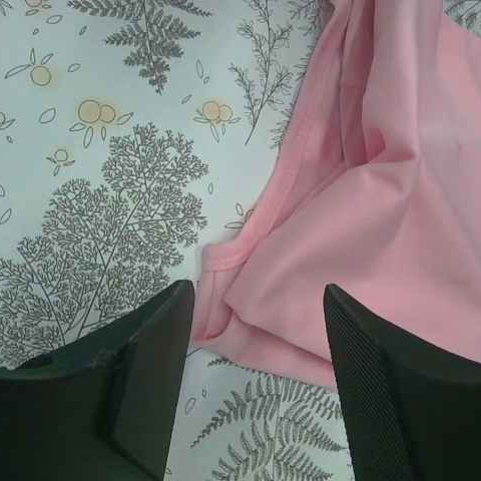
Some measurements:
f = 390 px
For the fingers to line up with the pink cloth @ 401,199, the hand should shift 6.4 cm to the right.
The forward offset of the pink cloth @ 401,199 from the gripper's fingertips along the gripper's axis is 4.5 cm.
